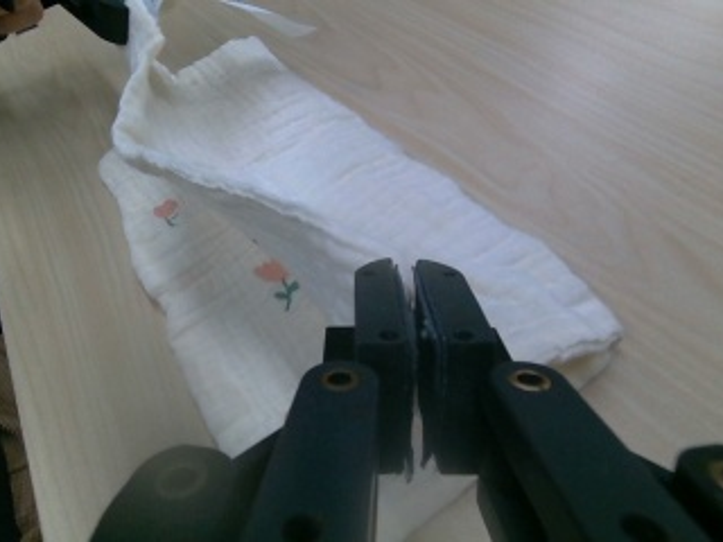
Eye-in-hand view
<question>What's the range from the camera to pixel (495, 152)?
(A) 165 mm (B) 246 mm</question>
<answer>B</answer>
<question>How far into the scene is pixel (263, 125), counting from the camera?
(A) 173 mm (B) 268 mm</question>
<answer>B</answer>
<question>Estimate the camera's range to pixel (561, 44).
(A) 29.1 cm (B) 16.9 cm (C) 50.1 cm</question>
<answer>A</answer>
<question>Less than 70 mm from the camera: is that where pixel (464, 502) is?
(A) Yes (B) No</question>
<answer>B</answer>
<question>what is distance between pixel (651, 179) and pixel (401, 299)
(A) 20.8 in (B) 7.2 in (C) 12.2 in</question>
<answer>B</answer>
